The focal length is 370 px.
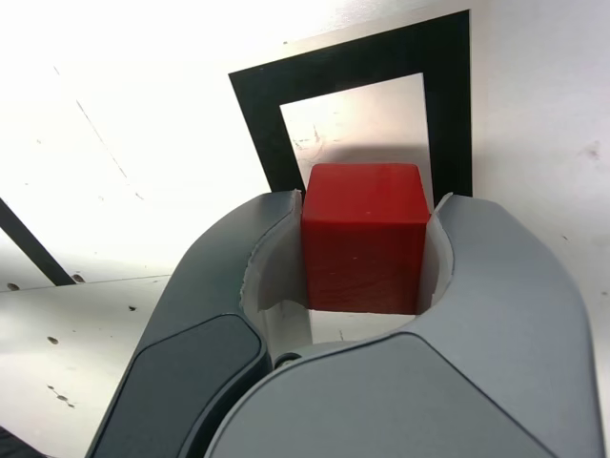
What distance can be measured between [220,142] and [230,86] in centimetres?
2.8

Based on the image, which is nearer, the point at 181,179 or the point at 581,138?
the point at 581,138

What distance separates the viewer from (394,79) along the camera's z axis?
153mm

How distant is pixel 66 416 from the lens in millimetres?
428

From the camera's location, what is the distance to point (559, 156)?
0.531ft

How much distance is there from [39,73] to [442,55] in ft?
0.59

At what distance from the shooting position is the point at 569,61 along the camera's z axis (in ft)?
0.46

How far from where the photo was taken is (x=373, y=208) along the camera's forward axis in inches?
4.58

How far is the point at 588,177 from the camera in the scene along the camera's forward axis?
16.6cm

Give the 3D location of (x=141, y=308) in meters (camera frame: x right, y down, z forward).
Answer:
(-0.119, 0.059, 0.275)

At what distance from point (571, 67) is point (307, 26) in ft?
0.34

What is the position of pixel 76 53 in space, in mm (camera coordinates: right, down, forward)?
(-101, -79, 165)

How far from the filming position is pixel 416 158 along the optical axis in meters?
0.17

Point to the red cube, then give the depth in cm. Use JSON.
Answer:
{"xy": [364, 238], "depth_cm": 11.4}

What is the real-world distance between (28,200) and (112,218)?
5.4 cm

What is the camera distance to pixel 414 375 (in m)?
0.06

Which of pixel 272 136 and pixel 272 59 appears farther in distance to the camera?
pixel 272 136

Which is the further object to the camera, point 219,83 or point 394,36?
point 219,83
